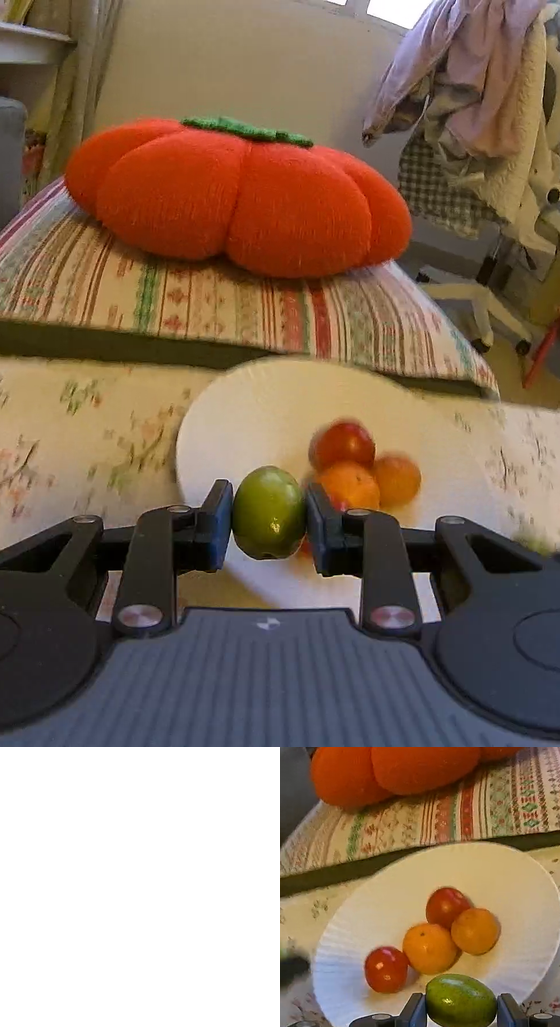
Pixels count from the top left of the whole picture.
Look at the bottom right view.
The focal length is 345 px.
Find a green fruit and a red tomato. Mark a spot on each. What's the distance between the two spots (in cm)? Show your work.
Green fruit: at (460, 1002), depth ≈ 13.4 cm
Red tomato: at (386, 970), depth ≈ 25.0 cm
Gap in the image plane ≈ 5.5 cm
Depth gap = 25.0 − 13.4 = 11.6 cm
Straight-line distance = √(gap in the image plane² + depth gap²) = √(5.5² + 11.6²) = 12.8 cm
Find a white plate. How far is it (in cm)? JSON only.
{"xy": [523, 881], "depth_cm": 28.0}
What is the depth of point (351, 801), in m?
0.401
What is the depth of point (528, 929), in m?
0.252
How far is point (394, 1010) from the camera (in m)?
0.247
